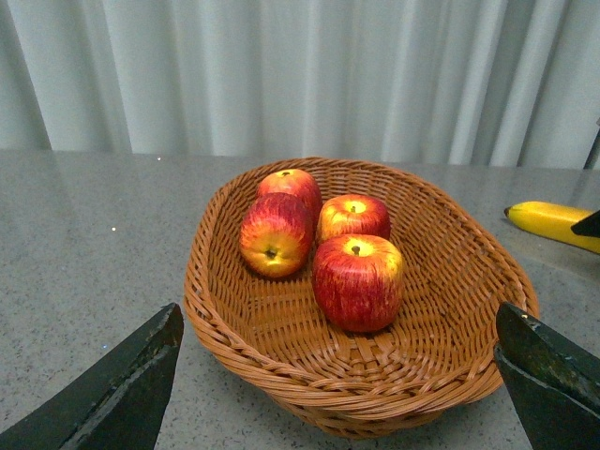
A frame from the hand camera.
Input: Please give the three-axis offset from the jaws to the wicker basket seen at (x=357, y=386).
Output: right 0.7 inches, down 3.3 inches, forward 1.5 inches
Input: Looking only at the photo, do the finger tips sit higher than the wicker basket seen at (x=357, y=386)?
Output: yes
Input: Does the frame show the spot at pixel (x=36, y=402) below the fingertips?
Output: yes
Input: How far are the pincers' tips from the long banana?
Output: about 16.9 inches
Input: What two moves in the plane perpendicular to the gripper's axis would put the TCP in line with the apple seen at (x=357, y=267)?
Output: right 1.2 inches, down 3.2 inches
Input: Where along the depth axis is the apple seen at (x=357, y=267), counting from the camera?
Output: about 10.1 inches
